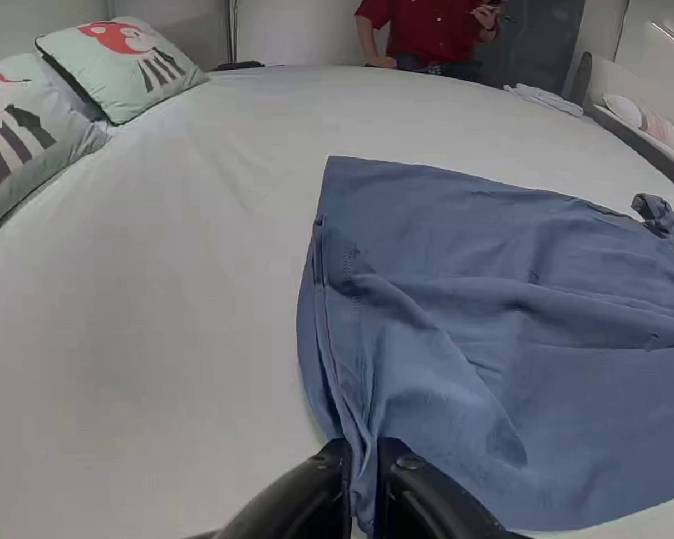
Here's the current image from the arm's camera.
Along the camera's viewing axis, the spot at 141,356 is 16.3 centimeters out.
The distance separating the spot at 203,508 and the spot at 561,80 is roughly 330.8 centimeters.
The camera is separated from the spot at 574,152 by 49.0 centimeters.
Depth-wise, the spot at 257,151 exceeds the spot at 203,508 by 26.5 centimeters.
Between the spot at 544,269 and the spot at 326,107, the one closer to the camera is the spot at 544,269.
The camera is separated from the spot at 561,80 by 202.3 centimeters.
